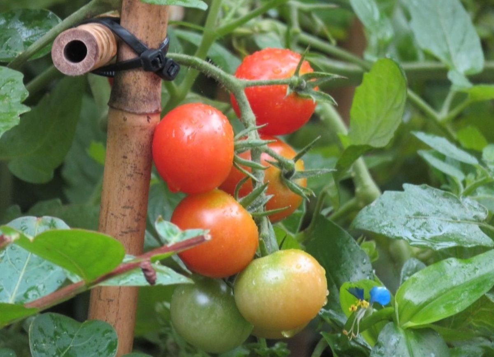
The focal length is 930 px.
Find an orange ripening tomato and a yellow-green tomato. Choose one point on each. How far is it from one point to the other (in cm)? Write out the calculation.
Orange ripening tomato: pixel (193, 148), depth: about 32.4 cm
Yellow-green tomato: pixel (281, 290), depth: about 32.0 cm
Gap in the image plane: about 5.8 cm
Depth gap = 32.4 - 32.0 = 0.4 cm
Total distance = sqrt(gap in the image plane^2 + depth gap^2) = sqrt(5.8^2 + 0.4^2) = 5.8 cm
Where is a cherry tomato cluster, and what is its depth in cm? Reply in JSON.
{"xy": [231, 224], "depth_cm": 32.6}
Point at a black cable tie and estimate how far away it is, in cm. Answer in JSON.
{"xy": [142, 51], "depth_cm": 33.4}
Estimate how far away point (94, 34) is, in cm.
31.8
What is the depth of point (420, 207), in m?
0.372
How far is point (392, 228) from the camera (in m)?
0.361
